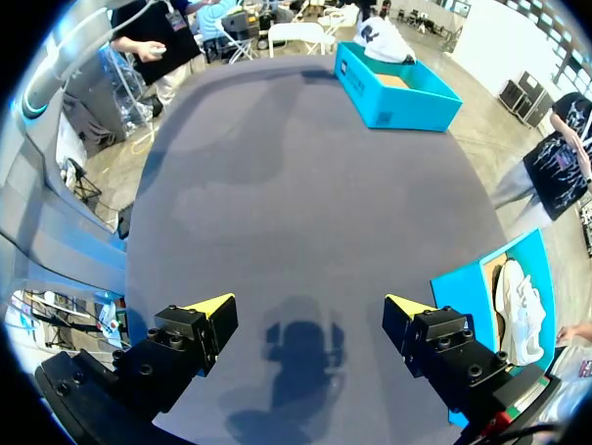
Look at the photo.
Give me the depth of point <350, 256>.
A) 53.4 centimetres
B) 35.7 centimetres
B
How much more distant than point <440, 362> is point <376, 189>?
A) 15.1 centimetres
B) 23.6 centimetres
C) 57.3 centimetres
D) 36.8 centimetres
D
closer to camera: point <246, 306> or point <415, 122>?
A) point <246, 306>
B) point <415, 122>
A
What's the distance from my viewpoint to point <355, 202>?
A) 40.1 centimetres
B) 24.9 centimetres
A
